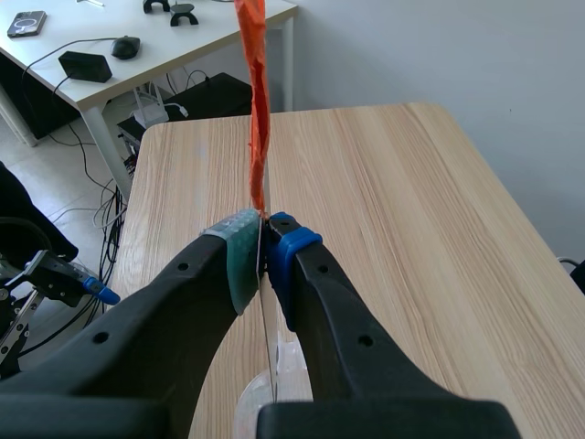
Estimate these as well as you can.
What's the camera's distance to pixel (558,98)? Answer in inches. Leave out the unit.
29.1

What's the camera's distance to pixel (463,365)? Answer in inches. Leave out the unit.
15.6

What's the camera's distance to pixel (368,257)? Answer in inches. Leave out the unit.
19.4

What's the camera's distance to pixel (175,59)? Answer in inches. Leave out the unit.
34.4

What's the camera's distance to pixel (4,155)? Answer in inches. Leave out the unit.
70.1

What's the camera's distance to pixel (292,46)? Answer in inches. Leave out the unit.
47.3

